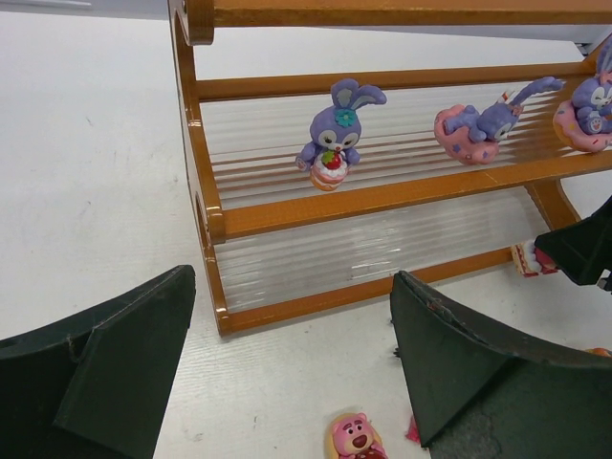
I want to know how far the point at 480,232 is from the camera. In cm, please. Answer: Approx. 50.2 centimetres.
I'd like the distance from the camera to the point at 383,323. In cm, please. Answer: Approx. 42.0 centimetres.
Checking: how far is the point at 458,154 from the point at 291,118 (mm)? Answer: Approx. 146 millimetres.
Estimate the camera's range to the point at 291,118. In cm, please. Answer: Approx. 32.5 centimetres.
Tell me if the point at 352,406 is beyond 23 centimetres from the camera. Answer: Yes.
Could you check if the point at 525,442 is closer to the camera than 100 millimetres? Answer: Yes.
